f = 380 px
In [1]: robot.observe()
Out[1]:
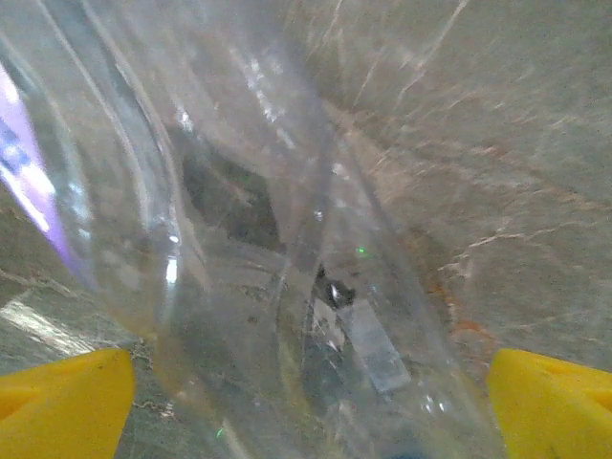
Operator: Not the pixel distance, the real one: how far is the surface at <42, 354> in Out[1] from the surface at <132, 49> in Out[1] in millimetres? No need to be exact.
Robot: approx. 90 mm
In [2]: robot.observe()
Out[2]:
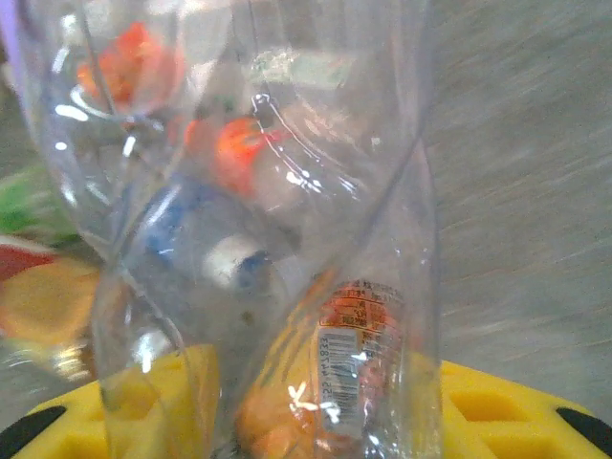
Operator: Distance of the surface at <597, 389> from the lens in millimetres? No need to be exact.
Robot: approx. 186 mm
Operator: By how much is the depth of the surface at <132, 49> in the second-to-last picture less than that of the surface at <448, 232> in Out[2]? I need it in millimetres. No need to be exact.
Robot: 146 mm
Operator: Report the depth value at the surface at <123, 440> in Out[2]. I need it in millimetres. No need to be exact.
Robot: approx. 55 mm
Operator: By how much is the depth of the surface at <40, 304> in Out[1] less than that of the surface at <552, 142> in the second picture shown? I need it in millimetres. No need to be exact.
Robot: 141 mm
